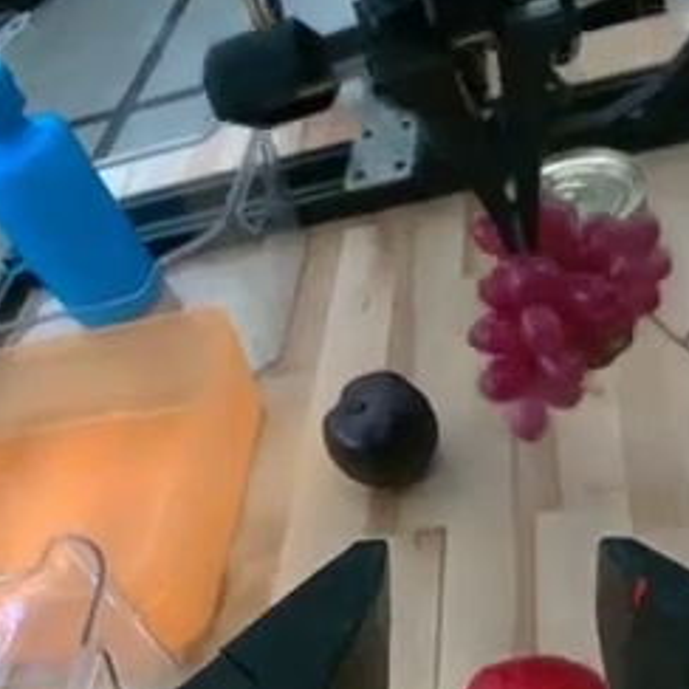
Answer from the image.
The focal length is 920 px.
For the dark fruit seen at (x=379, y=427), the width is 57 millimeters.
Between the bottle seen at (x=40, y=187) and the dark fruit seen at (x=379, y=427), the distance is 290 millimeters.
